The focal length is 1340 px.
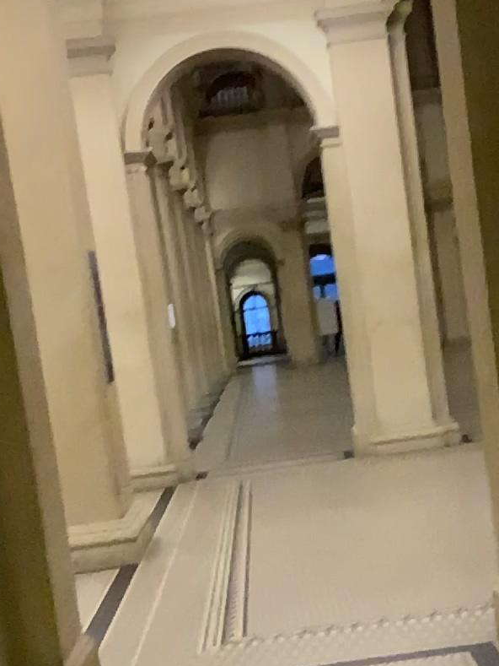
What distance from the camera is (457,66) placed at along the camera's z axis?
4826mm

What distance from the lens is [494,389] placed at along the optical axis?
4.90m

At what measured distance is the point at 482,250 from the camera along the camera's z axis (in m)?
4.82

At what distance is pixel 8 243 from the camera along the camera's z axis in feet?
16.6
